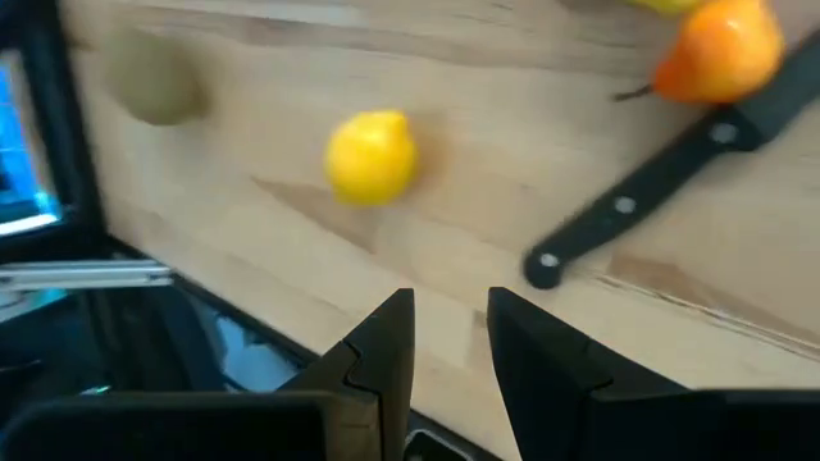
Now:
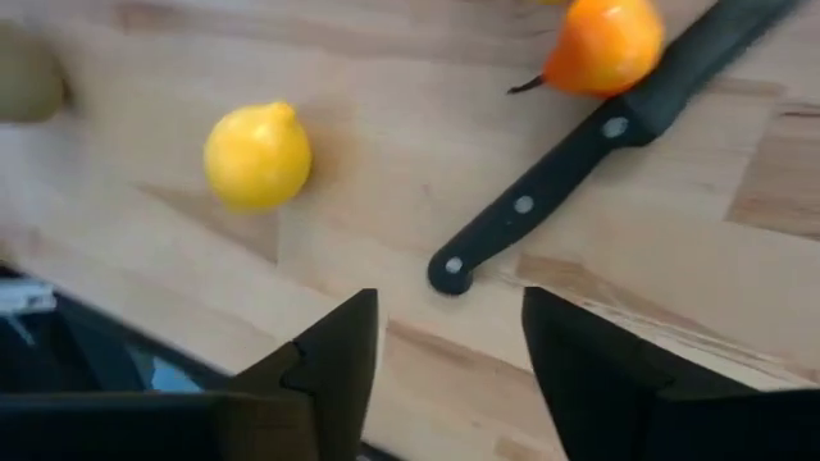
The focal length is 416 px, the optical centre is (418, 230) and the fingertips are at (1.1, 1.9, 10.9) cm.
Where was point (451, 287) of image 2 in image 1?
[543, 282]
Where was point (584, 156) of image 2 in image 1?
[689, 161]
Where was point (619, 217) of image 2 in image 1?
[721, 220]
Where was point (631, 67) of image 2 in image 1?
[746, 76]
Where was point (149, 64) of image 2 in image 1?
[272, 74]
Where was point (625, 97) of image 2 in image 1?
[737, 106]
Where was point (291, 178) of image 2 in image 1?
[398, 179]
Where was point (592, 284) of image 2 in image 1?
[687, 286]
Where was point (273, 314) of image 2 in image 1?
[363, 300]
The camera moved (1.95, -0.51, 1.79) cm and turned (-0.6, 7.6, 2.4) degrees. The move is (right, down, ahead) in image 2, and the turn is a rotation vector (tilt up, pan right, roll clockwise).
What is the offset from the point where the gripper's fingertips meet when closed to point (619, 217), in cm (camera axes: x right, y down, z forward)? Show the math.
Same point in image 1: (721, 220)
Lens distortion: small, but the point shifts too little to triangulate reliably
Depth by eye ≈ 15.3 cm
Right of the camera = (x − centre x) × depth / focal length = (619 − 418) × 15.3 / 416 = 7.4 cm
Down from the camera = (y − centre y) × depth / focal length = (217 − 230) × 15.3 / 416 = -0.5 cm
Offset = (right, down, depth) − fingertips = (7.4, -0.5, 15.3) − (1.1, 1.9, 10.9) = (6.3, -2.4, 4.4) cm
If I closed now, would that point be between the fingertips? no
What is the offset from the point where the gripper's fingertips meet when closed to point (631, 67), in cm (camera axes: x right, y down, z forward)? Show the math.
Same point in image 1: (746, 76)
Lens distortion: small, but the point shifts too little to triangulate reliably
Depth by eye ≈ 11.7 cm
Right of the camera = (x − centre x) × depth / focal length = (631 − 418) × 11.7 / 416 = 6.0 cm
Down from the camera = (y − centre y) × depth / focal length = (67 − 230) × 11.7 / 416 = -4.6 cm
Offset = (right, down, depth) − fingertips = (6.0, -4.6, 11.7) − (1.1, 1.9, 10.9) = (4.9, -6.5, 0.8) cm
If I closed now, would that point be between the fingertips? no
